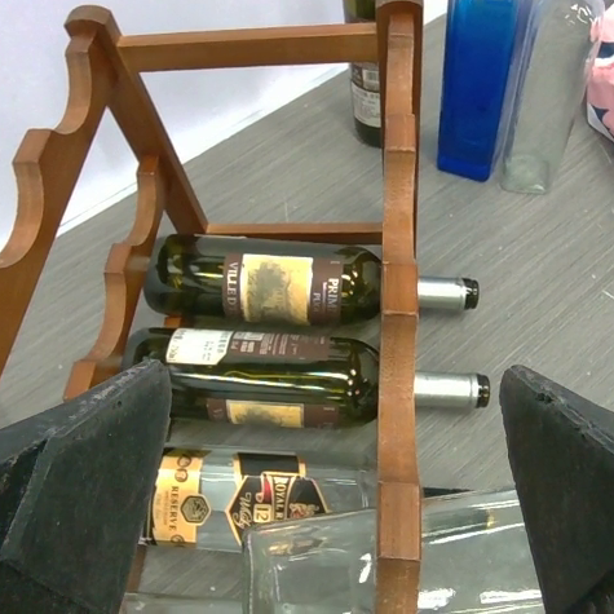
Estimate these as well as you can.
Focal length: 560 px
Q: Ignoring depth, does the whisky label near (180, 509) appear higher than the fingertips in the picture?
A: No
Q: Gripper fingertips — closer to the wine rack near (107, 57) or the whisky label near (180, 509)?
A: The whisky label
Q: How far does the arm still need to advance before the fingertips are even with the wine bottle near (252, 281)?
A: 236mm
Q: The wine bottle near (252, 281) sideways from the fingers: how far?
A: 72mm to the left
